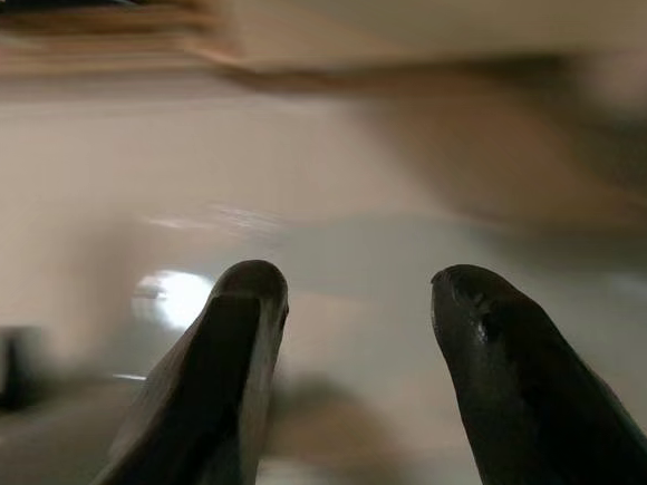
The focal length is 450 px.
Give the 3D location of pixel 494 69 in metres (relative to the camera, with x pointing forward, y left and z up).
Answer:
(0.876, -0.335, 0.338)

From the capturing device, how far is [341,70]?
2.921 ft

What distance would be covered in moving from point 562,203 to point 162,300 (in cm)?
75.2

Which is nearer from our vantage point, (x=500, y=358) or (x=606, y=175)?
(x=500, y=358)

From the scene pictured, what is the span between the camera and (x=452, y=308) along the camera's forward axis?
88 millimetres

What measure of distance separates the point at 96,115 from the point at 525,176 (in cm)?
84.3

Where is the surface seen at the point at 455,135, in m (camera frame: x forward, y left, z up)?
(0.880, -0.259, 0.210)

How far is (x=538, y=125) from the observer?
87.8 centimetres

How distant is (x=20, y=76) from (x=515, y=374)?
111.3 cm

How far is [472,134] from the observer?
2.889 feet

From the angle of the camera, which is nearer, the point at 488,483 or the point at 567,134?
the point at 488,483

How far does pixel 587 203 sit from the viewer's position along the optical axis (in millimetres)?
865

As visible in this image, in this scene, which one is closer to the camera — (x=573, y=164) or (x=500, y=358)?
(x=500, y=358)

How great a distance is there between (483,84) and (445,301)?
2.962 ft

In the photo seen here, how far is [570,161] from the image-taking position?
0.874 m

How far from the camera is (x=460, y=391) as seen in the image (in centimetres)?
8.6

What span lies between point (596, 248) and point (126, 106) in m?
0.946

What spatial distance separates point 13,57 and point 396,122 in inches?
30.44

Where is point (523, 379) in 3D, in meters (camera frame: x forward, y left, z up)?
(0.062, -0.027, -0.019)

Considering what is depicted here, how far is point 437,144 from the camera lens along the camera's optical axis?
0.875m

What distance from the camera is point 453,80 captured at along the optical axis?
2.918ft
